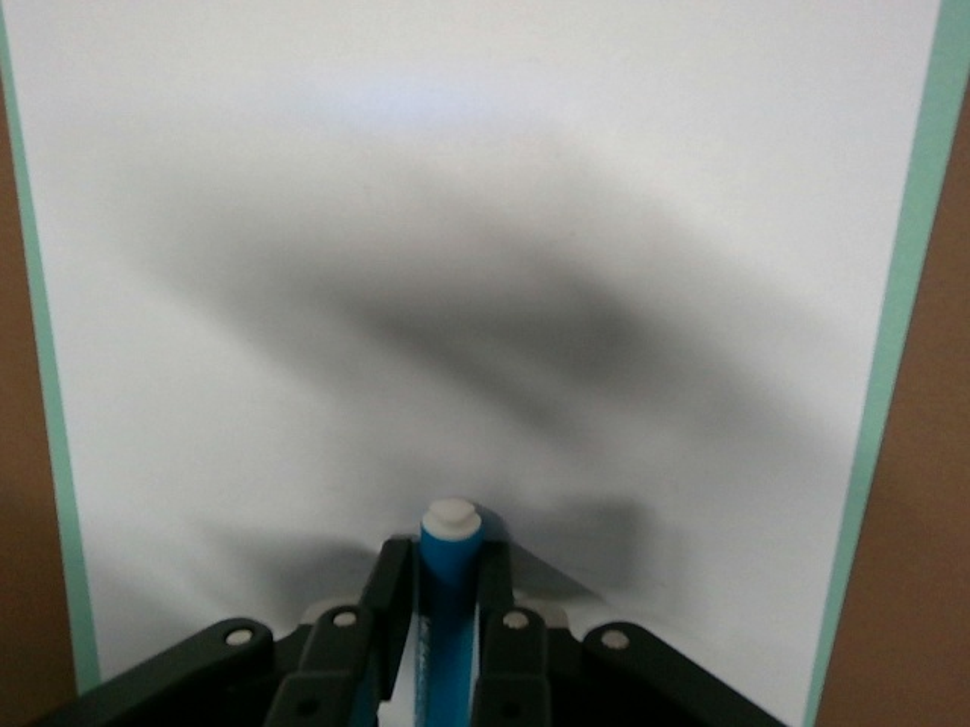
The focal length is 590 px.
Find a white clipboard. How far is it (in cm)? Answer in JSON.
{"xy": [485, 229], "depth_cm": 14.2}
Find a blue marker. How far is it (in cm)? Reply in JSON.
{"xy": [446, 606], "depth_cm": 14.7}
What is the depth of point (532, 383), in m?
0.150
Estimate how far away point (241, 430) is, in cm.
15.8
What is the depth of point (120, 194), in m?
0.146
